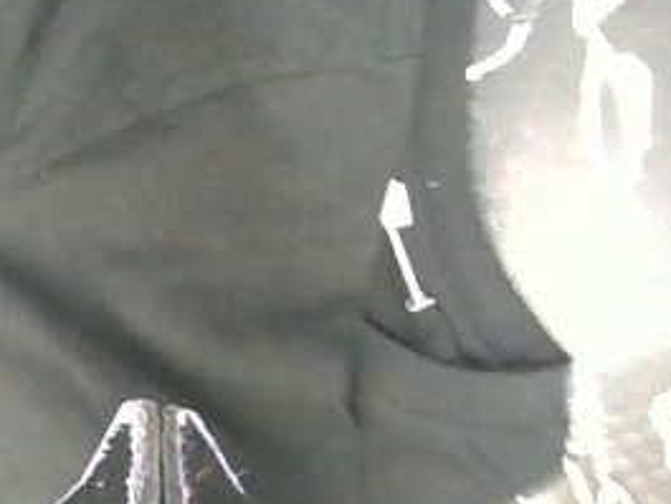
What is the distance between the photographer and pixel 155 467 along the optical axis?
115mm

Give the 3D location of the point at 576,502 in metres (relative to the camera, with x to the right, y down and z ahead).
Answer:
(0.086, 0.091, 0.373)

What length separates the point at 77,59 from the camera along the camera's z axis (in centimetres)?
32.2

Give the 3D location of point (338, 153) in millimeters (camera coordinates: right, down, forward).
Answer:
(0, -33, 339)

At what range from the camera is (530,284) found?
0.357m

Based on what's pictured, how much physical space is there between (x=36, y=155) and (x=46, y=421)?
93 mm

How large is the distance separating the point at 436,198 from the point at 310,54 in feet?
0.213

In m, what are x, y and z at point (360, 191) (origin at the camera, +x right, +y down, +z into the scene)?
(0.007, -0.020, 0.342)

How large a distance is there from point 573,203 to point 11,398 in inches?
8.07

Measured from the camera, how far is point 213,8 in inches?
12.82

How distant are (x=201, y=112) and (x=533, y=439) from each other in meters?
0.165

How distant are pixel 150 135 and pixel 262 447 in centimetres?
11.6

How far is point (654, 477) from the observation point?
0.375m

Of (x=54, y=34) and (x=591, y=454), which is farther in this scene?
(x=591, y=454)

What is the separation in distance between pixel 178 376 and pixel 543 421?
0.428ft

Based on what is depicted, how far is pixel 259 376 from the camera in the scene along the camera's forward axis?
0.346m

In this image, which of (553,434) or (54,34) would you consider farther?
(553,434)

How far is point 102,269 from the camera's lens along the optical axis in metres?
0.333

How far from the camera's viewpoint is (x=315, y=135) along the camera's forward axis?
1.105ft

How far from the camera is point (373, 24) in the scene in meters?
0.335
